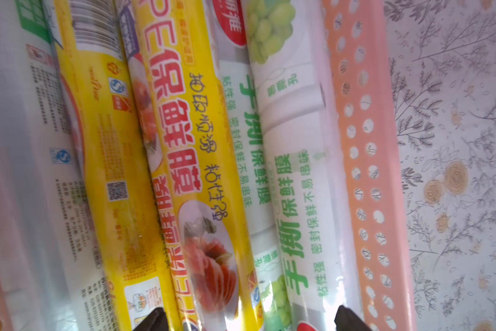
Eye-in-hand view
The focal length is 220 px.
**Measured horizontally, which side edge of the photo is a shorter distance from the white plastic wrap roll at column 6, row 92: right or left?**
Left.

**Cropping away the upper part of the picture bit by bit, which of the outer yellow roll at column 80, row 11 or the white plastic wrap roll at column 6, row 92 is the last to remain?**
The white plastic wrap roll.

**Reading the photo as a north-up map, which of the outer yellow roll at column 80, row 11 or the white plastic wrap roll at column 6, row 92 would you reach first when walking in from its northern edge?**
The outer yellow roll.

